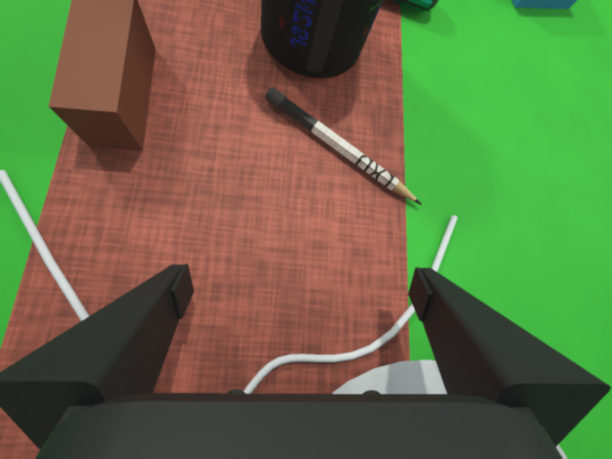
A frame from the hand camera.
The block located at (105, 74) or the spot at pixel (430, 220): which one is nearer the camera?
The block located at (105, 74)
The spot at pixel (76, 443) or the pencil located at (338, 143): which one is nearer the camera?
The spot at pixel (76, 443)
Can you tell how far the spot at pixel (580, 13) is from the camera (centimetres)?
28.5 centimetres
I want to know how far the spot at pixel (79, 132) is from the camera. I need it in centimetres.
16.2 centimetres
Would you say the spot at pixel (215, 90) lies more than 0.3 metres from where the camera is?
No
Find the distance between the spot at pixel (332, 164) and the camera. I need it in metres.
0.201 metres
